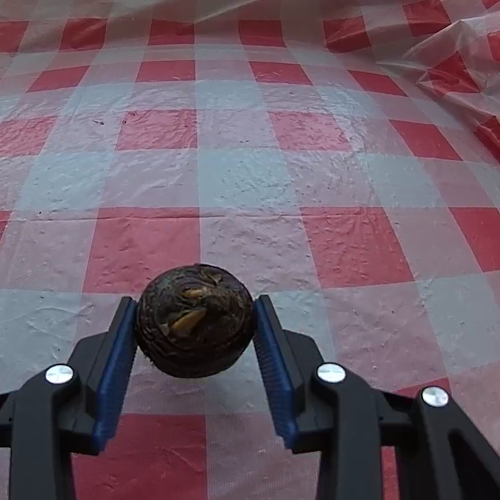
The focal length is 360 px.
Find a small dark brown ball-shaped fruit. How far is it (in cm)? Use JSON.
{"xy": [193, 312], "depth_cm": 10.5}
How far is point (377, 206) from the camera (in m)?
0.202
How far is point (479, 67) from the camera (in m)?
0.259
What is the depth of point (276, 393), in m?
0.081
